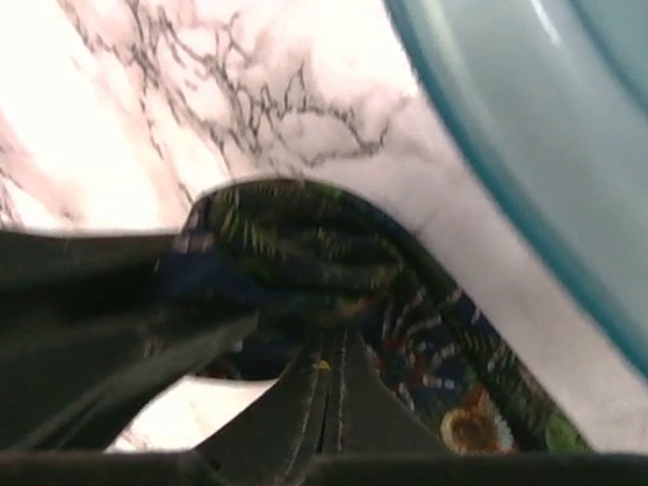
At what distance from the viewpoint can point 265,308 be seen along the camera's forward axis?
0.123 metres

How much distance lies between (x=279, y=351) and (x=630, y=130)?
87 millimetres

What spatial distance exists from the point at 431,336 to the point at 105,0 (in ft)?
0.462

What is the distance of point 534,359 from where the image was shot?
6.05 inches

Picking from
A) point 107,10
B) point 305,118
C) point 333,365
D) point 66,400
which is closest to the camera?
point 66,400

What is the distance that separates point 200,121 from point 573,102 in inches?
4.19

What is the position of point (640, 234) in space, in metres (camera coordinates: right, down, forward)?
(0.068, -0.002, 0.133)

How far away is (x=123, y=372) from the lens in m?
0.102

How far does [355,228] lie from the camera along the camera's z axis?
143mm

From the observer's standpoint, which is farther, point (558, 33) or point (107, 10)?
point (107, 10)

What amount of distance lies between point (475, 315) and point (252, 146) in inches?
3.06

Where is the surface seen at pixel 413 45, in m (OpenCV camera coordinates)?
(0.021, -0.046, 0.150)

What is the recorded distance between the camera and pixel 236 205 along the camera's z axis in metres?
0.117

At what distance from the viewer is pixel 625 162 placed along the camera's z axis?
13.1 cm

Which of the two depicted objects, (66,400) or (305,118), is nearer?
(66,400)

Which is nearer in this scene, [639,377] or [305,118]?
[639,377]

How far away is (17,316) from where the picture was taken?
9.5 cm

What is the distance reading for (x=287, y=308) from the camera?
0.126m

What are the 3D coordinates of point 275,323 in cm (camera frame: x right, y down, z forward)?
(-1.0, 1.6, 13.0)

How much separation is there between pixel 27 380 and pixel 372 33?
0.109m

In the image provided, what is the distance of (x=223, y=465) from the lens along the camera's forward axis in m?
0.074

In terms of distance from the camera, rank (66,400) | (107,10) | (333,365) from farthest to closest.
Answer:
(107,10) > (333,365) > (66,400)
